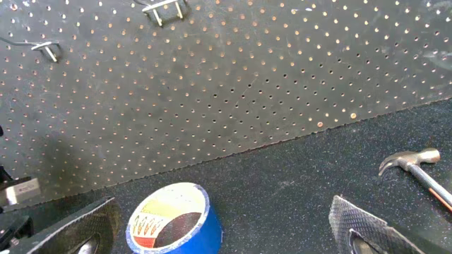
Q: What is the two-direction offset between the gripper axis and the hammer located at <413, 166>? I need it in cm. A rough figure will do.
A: Right 20 cm, then down 8 cm
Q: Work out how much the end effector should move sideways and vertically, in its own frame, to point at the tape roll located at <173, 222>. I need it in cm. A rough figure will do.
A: Left 7 cm, then down 17 cm
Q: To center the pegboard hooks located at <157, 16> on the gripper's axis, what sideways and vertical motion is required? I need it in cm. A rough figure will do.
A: Left 9 cm, then up 6 cm
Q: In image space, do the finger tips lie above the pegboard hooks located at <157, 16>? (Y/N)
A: N
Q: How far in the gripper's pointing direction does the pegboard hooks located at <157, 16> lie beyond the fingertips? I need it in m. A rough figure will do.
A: 0.25 m
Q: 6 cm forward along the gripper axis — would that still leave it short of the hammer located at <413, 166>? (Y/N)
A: Y
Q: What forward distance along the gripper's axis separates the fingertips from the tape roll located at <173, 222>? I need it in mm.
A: 127 mm
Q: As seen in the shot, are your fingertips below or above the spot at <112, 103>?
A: Below
